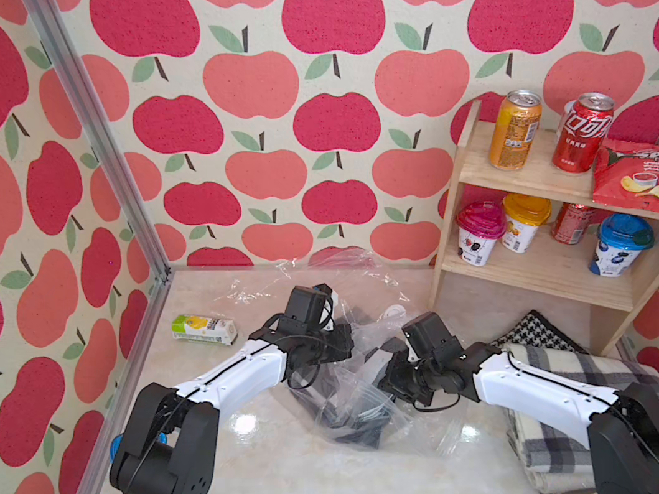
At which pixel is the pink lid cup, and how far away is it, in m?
(479, 223), 0.868 m
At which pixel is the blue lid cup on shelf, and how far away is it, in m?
(621, 236), 0.838 m
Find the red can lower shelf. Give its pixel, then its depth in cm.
(570, 223), 93.0 cm
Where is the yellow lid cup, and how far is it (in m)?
(524, 214), 0.895 m
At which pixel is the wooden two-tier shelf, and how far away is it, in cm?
(597, 237), 86.5 cm
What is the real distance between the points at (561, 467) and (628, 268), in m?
0.41
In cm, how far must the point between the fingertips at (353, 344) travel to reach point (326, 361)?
10.3
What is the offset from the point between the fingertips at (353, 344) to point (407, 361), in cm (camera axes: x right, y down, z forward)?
9.8, 2.3, -10.6
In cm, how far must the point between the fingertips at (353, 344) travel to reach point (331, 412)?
15.2
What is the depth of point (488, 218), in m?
0.89
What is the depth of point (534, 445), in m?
0.82
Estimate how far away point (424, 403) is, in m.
0.82
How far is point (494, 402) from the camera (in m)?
0.63
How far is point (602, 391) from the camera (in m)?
0.52
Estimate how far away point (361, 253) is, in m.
1.23
